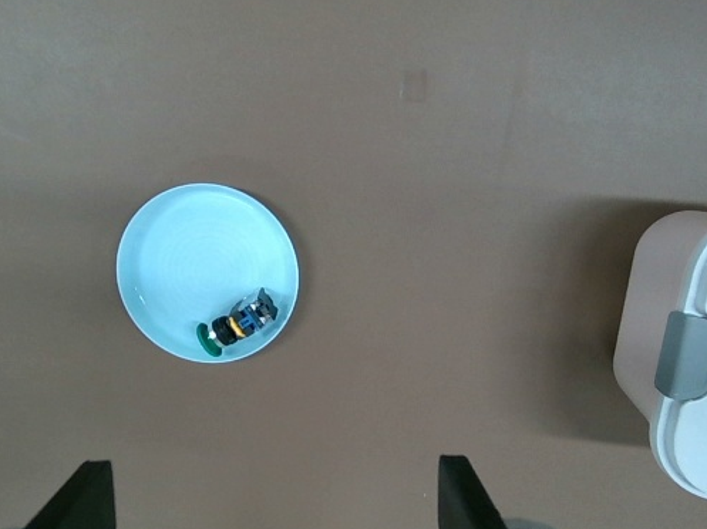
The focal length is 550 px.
[request] gripper pushed 17 cm where it points... still short of the plate at [191, 262]?
(A) No
(B) Yes
[reply] (B) Yes
[request] How far apart are the fingertips and the switch at [238, 326]?
(A) 17.4 cm
(B) 83.4 cm
(C) 38.1 cm
[reply] (C) 38.1 cm
[request] How do I reposition the tool tip sideways and up or down so it's aimed at the plate at [191, 262]?
(A) 11.6 cm to the right, 2.5 cm up
(B) 11.6 cm to the left, 2.5 cm down
(C) 11.6 cm to the left, 2.5 cm up
(D) 11.6 cm to the right, 2.5 cm down
[reply] (C) 11.6 cm to the left, 2.5 cm up
